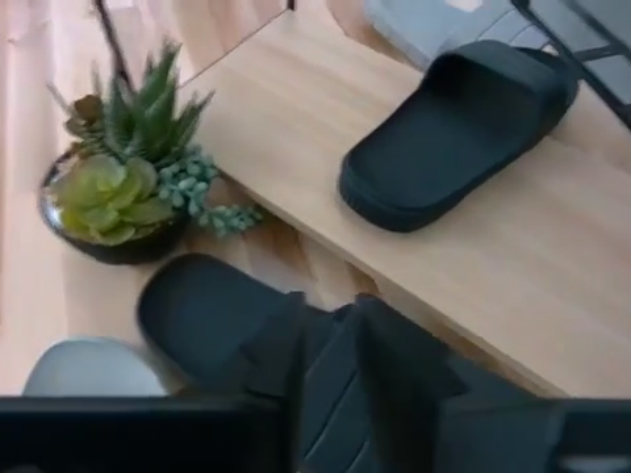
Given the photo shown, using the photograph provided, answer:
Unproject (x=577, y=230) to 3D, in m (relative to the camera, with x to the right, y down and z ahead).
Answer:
(0.189, -0.004, 0.313)

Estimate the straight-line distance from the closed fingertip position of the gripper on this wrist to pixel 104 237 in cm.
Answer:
19.6

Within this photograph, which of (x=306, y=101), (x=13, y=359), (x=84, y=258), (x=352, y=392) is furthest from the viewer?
(x=306, y=101)

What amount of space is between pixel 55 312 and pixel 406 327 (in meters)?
0.296

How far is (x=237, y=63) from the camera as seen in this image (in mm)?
376

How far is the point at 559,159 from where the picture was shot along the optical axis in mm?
349

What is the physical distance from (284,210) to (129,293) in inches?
5.11

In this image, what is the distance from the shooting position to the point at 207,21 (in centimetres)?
47.5

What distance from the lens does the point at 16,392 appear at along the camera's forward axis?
26.7 centimetres

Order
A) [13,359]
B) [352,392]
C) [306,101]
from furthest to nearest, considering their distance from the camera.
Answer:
1. [306,101]
2. [13,359]
3. [352,392]

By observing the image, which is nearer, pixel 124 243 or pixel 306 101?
pixel 124 243

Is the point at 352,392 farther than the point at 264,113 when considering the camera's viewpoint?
No

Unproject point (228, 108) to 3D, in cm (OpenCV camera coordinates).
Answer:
(-7.2, -10.5, 34.8)

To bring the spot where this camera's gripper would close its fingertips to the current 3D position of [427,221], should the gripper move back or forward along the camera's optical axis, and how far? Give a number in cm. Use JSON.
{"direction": "forward", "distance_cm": 17.7}

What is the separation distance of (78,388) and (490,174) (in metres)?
0.303

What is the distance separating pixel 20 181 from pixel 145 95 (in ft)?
0.555

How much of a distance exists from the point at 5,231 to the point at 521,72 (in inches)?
15.82

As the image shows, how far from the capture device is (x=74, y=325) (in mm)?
292

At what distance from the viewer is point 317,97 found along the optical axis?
36.3 centimetres

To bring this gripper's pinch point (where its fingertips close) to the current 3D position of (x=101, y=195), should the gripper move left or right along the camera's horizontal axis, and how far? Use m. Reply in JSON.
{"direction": "left", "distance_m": 0.137}

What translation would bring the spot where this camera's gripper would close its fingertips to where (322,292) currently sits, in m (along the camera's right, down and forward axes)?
(0.000, 0.022, 0.213)

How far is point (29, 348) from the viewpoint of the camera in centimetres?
28.1

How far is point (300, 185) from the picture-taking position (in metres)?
0.314

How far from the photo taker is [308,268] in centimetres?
33.1

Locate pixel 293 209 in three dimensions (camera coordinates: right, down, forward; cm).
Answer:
(-1.6, -1.9, 30.3)

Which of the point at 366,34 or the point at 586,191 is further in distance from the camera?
the point at 366,34

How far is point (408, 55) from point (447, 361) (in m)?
0.453
